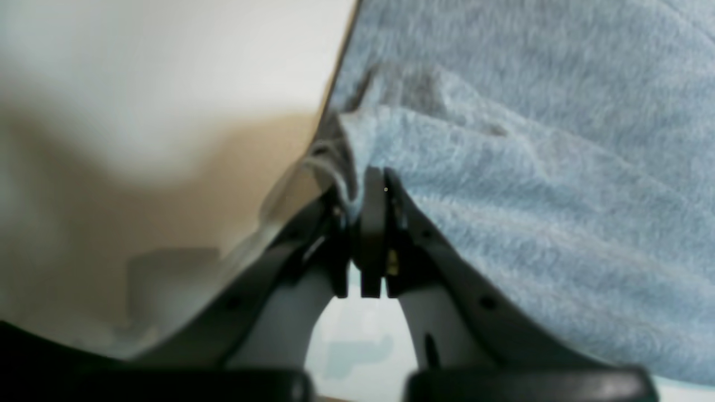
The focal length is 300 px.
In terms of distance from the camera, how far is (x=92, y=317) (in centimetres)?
16.5

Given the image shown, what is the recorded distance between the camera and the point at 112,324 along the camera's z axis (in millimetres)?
166

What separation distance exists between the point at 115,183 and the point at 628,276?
312mm

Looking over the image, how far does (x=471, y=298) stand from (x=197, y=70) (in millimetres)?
181

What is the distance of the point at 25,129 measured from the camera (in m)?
0.16

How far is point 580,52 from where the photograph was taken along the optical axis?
0.634ft

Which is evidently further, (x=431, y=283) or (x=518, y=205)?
(x=518, y=205)

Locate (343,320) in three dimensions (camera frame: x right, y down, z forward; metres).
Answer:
(-0.012, 0.069, 0.179)

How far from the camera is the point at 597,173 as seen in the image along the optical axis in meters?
0.19

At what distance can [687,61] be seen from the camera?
200mm

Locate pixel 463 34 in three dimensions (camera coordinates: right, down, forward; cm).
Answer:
(6.2, -10.4, 18.5)

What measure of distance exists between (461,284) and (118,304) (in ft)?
0.62

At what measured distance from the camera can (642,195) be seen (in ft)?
0.63

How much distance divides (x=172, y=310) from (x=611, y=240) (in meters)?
0.27

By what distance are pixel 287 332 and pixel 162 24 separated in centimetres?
18.3

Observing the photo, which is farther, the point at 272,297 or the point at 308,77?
the point at 308,77

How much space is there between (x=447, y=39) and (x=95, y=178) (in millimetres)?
216

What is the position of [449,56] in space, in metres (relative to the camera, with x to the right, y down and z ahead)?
(0.052, -0.089, 0.183)

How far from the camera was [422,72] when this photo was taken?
0.17 meters

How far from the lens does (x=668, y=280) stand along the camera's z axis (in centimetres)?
19.7

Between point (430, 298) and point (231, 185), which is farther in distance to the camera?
point (231, 185)
